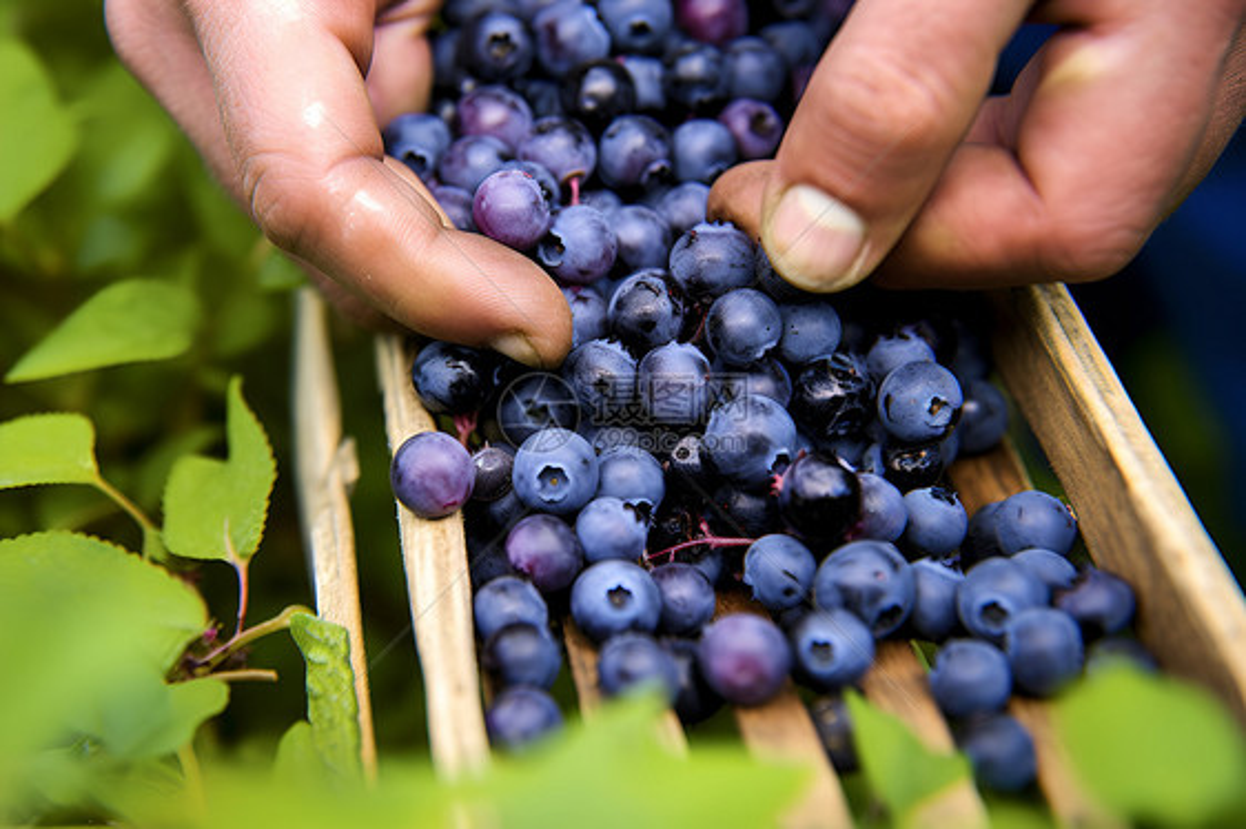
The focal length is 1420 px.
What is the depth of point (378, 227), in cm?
23.4
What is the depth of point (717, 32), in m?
0.309
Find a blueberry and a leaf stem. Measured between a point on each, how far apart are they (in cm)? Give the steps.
Blueberry: at (743, 659), depth ~ 21.0 cm
Leaf stem: at (251, 637), depth ~ 24.0 cm
Gap in the image plane ~ 8.1 cm
Depth gap = 24.0 - 21.0 = 3.0 cm
Distance = sqrt(gap in the image plane**2 + depth gap**2) = sqrt(8.1**2 + 3.0**2) = 8.6 cm
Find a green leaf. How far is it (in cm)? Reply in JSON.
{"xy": [222, 493], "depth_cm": 25.9}
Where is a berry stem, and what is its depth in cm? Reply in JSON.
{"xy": [699, 541], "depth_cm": 23.3}
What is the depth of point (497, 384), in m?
0.253
